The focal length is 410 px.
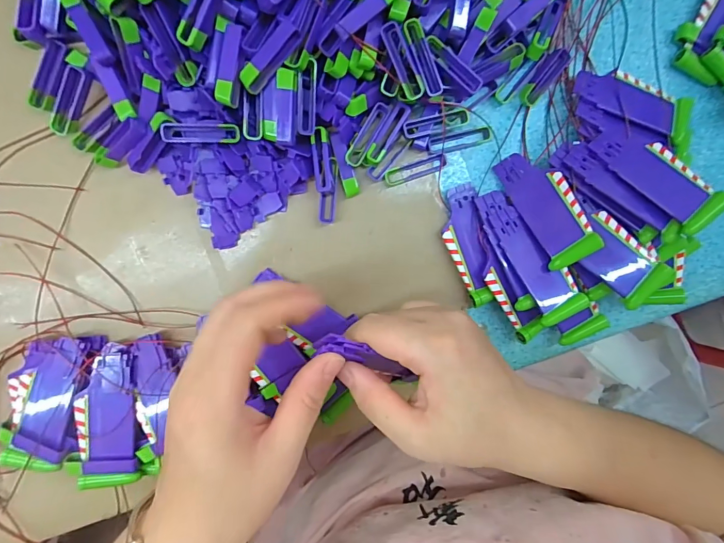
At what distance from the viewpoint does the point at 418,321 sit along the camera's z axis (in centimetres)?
21.1

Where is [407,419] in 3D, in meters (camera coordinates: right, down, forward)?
(0.023, 0.074, 0.202)

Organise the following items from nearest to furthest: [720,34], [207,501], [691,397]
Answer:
[207,501], [720,34], [691,397]

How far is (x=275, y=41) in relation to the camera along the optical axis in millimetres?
243

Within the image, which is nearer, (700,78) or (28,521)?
(700,78)

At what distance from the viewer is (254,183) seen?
0.967 ft

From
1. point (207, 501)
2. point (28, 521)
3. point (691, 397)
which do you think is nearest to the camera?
point (207, 501)

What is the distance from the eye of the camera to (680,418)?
70.3cm

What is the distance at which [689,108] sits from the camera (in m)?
0.280

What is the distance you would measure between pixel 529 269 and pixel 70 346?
329 millimetres

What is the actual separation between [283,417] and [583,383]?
41.5cm

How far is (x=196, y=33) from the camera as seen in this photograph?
9.56 inches

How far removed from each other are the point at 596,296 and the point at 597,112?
13.2 centimetres

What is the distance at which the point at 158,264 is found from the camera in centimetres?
31.3

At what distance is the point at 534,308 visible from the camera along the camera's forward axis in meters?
0.290

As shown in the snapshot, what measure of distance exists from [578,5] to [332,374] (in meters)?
0.308

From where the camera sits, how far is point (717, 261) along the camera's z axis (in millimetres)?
307

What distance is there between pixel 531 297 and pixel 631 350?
587mm

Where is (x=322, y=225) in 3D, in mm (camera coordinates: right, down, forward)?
(-29, -34, 307)

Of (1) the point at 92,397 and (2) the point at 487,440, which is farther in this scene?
(1) the point at 92,397

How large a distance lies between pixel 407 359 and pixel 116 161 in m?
0.241

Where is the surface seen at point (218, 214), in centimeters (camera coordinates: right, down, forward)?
(-10.0, -4.0, 29.4)

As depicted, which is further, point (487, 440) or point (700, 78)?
point (700, 78)
